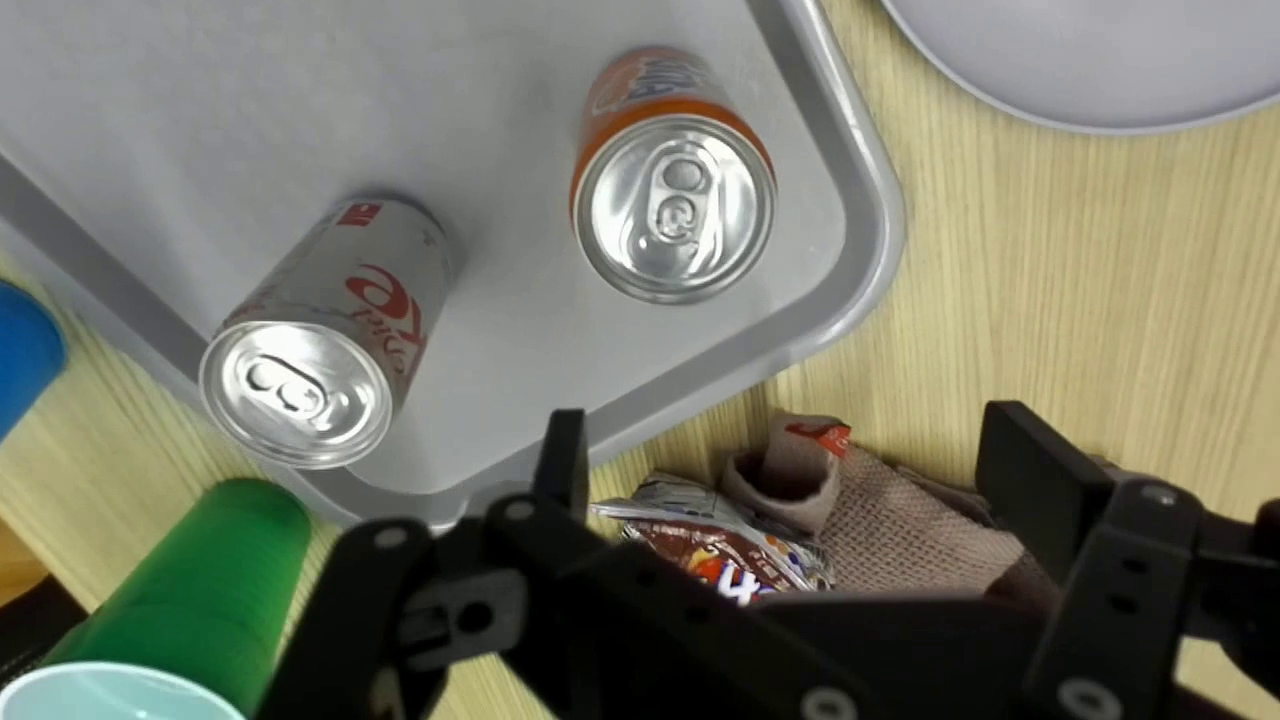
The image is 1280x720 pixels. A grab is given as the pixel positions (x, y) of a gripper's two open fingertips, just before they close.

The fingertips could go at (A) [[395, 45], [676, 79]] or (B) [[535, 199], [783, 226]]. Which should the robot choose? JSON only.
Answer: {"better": "B", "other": "finger_hits_object"}

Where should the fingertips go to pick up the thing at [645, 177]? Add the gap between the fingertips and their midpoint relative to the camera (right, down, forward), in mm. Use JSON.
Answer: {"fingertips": [[540, 209], [794, 146]], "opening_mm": 77, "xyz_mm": [6, -51, 216]}

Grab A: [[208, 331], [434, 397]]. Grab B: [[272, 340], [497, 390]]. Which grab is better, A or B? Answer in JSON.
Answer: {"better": "A", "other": "finger_hits_object"}

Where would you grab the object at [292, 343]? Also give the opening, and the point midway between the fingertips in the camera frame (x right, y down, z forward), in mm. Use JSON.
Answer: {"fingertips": [[212, 283], [435, 400]], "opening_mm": 77, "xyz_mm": [-104, -2, 241]}

